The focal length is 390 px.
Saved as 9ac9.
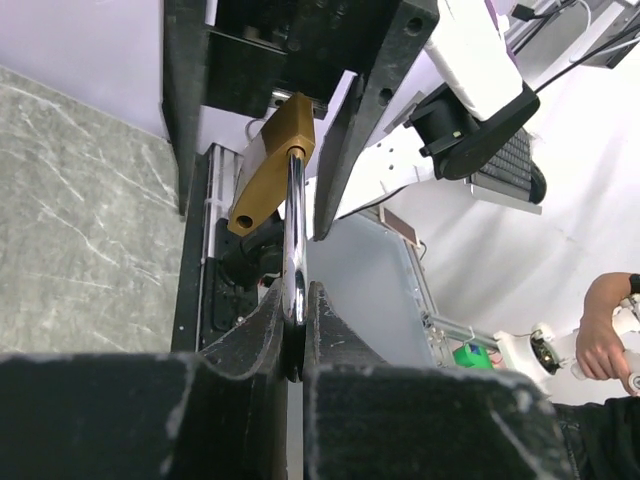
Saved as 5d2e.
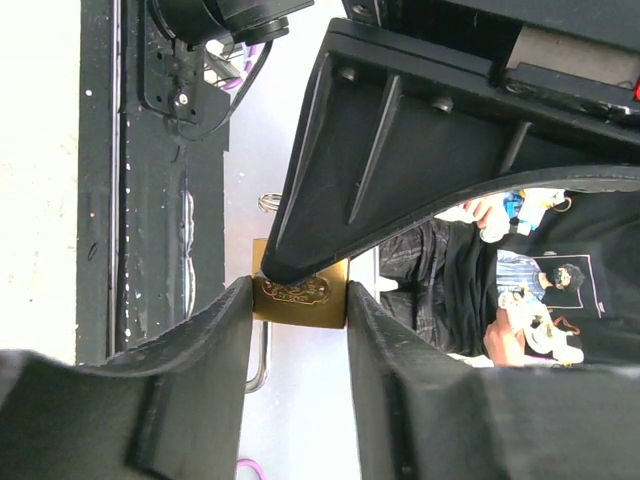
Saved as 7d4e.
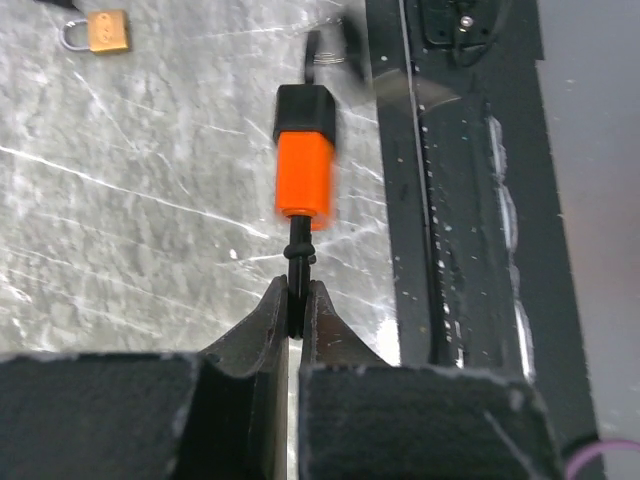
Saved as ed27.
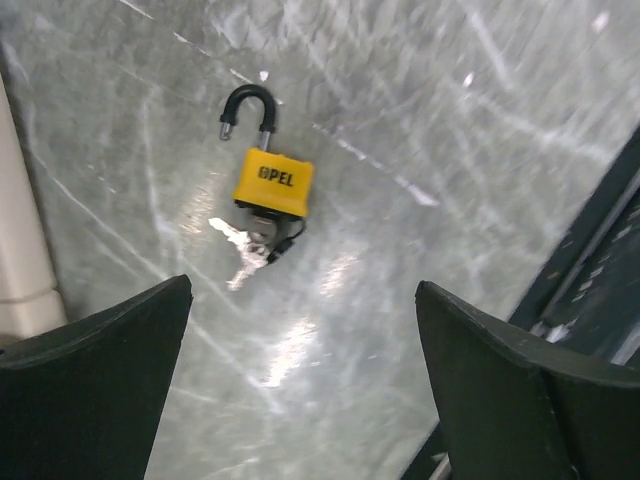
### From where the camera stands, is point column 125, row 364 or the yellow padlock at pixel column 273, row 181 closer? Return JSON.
{"answer": "point column 125, row 364"}

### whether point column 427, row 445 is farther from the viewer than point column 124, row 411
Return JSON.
{"answer": true}

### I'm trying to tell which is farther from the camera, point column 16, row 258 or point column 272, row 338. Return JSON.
{"answer": "point column 272, row 338"}

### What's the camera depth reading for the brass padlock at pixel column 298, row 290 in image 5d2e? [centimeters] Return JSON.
{"answer_cm": 13.8}

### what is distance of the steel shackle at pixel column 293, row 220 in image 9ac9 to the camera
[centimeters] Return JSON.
{"answer_cm": 12.3}

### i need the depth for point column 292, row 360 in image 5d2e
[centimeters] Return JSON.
{"answer_cm": 54.1}

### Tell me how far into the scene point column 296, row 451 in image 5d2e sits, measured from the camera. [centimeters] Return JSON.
{"answer_cm": 54.3}

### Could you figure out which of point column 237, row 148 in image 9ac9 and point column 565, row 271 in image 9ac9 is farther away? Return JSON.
{"answer": "point column 565, row 271 in image 9ac9"}

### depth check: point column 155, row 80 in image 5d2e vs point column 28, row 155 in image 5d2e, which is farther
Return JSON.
{"answer": "point column 155, row 80 in image 5d2e"}

